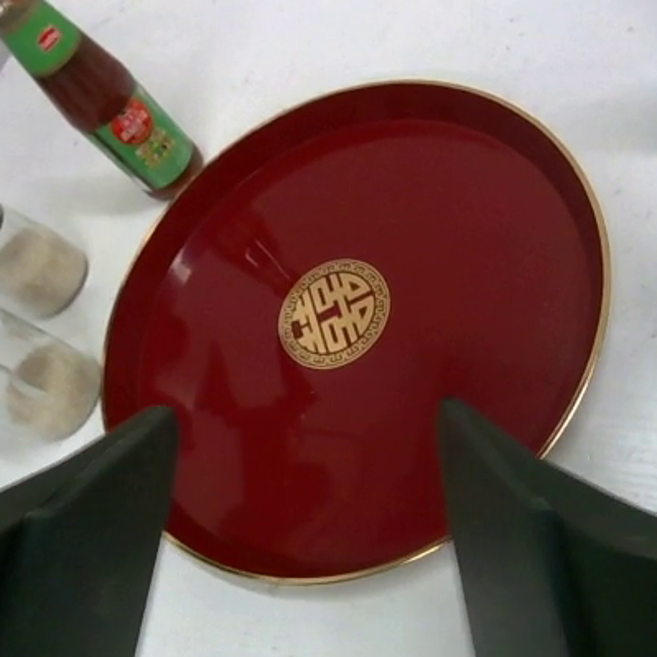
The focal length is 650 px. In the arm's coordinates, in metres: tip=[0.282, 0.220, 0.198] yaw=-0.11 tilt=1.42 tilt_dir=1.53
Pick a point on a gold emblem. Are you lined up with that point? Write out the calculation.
Gold emblem: at (336, 307)
Spot straight below the gripper: (491, 557)
Gap right in the image ≈ -0.067 m
Gap up in the image ≈ 0.146 m
Image right, in the arm's axes = (cos(yaw), sin(yaw)) = (cos(-0.11), sin(-0.11)) = (0.994, -0.110)
Image up, in the arm's axes = (-sin(yaw), cos(yaw)) = (0.110, 0.994)
Move = gap right · image right + gap up · image up = -0.067 · (0.994, -0.110) + 0.146 · (0.110, 0.994) = (-0.051, 0.152) m
New position = tip + move = (0.282, 0.220) + (-0.051, 0.152) = (0.231, 0.372) m
Length of the move = √((-0.051)² + 0.152²) = 0.160 m
Lined up (within 0.02 m)? 0.160 ≥ 0.02, so no
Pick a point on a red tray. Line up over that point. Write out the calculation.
Red tray: at (392, 252)
Spot straight below the gripper: (491, 557)
Gap right in the image ≈ -0.031 m
Gap up in the image ≈ 0.173 m
Image right, in the arm's axes = (cos(yaw), sin(yaw)) = (cos(-0.11), sin(-0.11)) = (0.994, -0.110)
Image up, in the arm's axes = (-sin(yaw), cos(yaw)) = (0.110, 0.994)
Move = gap right · image right + gap up · image up = -0.031 · (0.994, -0.110) + 0.173 · (0.110, 0.994) = (-0.012, 0.175) m
New position = tip + move = (0.282, 0.220) + (-0.012, 0.175) = (0.270, 0.395) m
Length of the move = √((-0.012)² + 0.175²) = 0.175 m
Lined up to begin with (within 0.02 m)? 0.175 ≥ 0.02, so no
